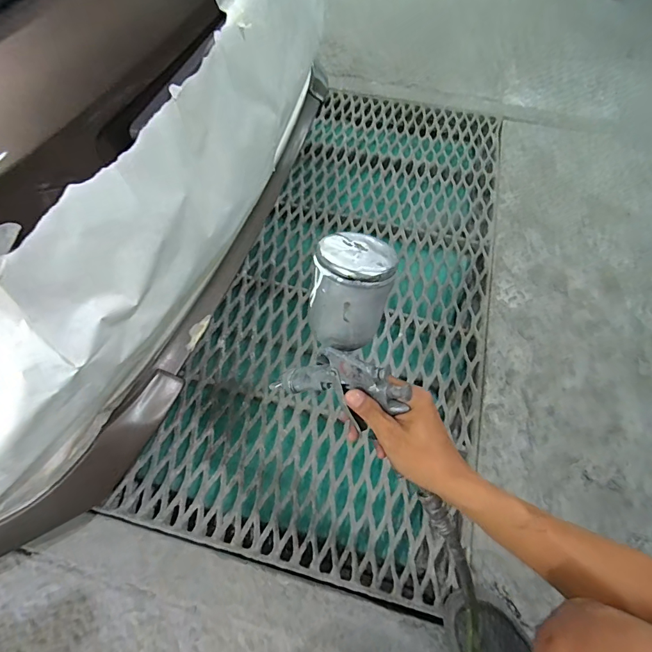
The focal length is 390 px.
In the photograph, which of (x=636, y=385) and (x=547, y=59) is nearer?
(x=636, y=385)

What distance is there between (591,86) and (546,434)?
1102 mm

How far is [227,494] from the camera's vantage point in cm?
63.4

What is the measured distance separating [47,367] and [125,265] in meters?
0.10

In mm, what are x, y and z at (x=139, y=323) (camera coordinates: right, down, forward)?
(-190, -3, 401)

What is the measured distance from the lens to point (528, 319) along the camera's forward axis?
0.79 metres

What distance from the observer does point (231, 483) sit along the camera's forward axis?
643mm

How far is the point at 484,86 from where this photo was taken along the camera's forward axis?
1182 millimetres

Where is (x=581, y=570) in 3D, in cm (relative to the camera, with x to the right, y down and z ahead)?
(21.0, 20.2, 32.1)

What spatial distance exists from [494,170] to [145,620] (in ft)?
3.84

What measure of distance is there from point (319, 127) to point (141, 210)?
2.991 ft

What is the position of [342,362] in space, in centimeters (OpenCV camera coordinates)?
(1.6, 3.5, 36.9)

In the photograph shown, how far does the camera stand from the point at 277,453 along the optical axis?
0.67 m

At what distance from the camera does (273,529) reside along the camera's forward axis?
2.002 ft

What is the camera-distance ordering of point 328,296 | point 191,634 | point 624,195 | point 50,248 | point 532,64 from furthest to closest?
1. point 532,64
2. point 624,195
3. point 191,634
4. point 328,296
5. point 50,248

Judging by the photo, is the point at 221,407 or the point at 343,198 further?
the point at 343,198

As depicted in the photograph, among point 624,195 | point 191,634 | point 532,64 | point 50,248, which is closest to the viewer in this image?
point 50,248

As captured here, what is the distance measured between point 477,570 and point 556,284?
57.4 centimetres

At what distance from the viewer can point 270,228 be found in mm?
913

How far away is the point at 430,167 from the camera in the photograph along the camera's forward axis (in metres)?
1.03

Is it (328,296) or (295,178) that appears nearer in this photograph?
(328,296)

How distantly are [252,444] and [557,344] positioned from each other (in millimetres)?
601

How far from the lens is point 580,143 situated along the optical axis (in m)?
1.07
